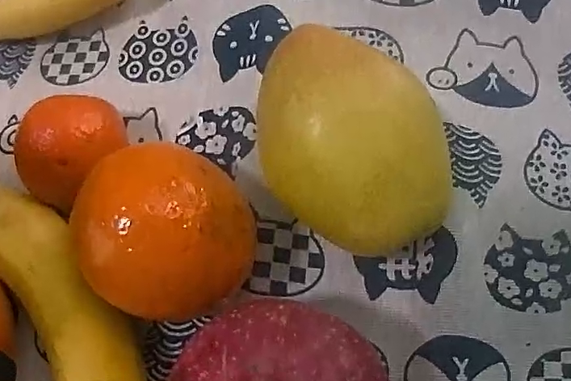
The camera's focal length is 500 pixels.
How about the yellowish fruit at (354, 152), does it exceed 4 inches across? No.
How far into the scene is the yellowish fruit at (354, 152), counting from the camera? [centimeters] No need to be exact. 14 centimeters.
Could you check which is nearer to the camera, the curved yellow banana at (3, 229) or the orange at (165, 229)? The orange.
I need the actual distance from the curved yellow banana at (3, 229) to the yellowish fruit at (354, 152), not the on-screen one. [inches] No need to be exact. 5 inches.
